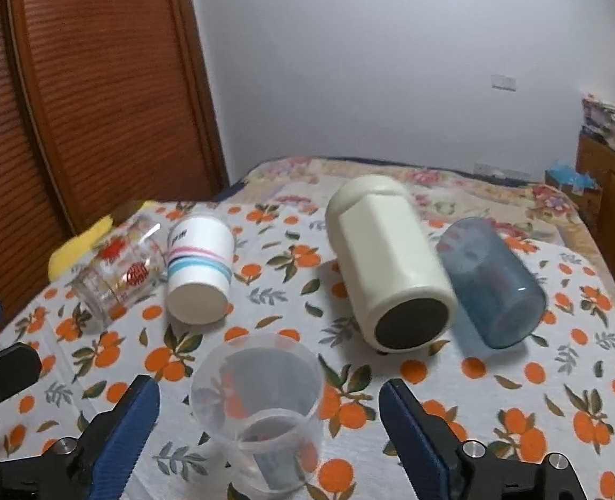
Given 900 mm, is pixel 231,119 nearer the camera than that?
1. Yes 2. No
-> 2.
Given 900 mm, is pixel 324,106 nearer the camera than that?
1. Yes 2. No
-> 2.
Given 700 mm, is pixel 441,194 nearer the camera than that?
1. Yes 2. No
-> 2.
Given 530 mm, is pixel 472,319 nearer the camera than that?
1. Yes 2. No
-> 1.
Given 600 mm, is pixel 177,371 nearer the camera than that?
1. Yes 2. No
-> 1.
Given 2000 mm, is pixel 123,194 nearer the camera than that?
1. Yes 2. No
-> 1.
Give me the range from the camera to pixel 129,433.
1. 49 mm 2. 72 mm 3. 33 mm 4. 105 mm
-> 2.
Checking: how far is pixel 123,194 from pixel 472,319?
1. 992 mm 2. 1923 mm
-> 1.
